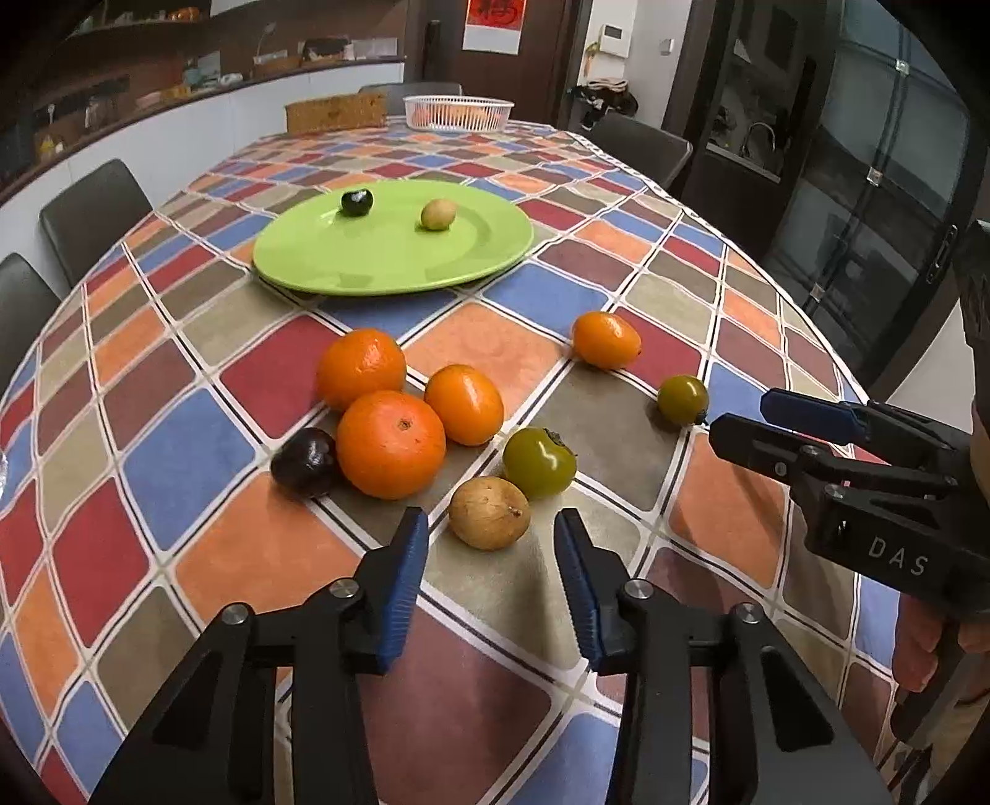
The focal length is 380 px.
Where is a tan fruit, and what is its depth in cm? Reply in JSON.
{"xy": [488, 512], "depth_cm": 12.1}
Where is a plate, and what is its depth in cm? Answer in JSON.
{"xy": [396, 265], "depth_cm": 24.1}
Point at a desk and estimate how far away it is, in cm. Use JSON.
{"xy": [205, 446], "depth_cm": 14.4}
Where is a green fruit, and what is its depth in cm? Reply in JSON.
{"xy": [538, 462], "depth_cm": 13.7}
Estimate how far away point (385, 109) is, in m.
0.667
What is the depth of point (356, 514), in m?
0.137
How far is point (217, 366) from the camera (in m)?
0.175
